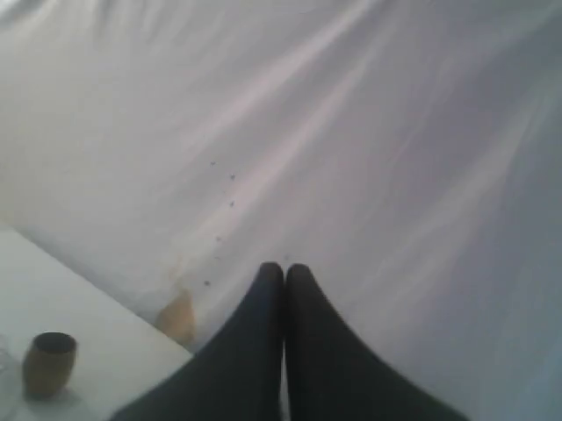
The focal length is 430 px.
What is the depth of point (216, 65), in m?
0.909
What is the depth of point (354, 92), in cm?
80.7
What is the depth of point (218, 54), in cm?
90.2
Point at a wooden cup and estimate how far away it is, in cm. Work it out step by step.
Position in the image: (50, 362)
Edges: (22, 366), (73, 366)
Apparent size = 73 - 22 = 51 px
Actual size ~ 7.6 cm
Distance from the camera = focal length * actual size / apparent size = 430 * 7.6 / 51 = 64.1 cm
